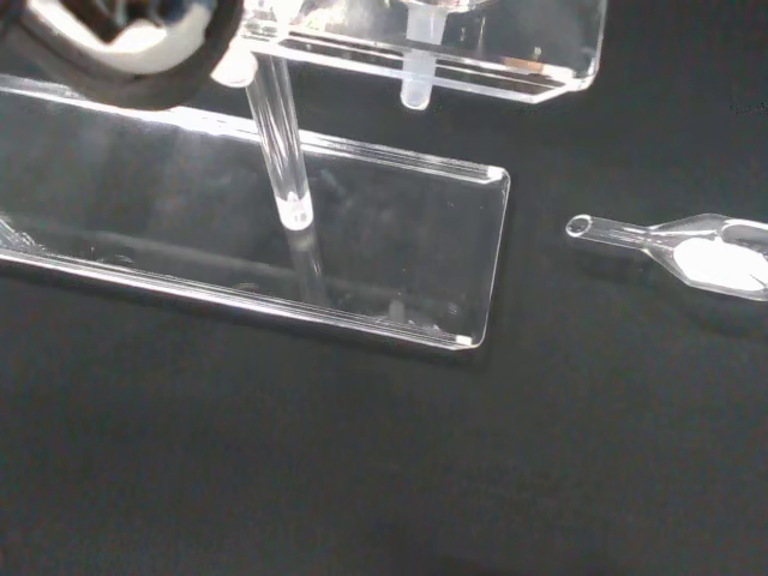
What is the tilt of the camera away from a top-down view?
About 22 degrees.
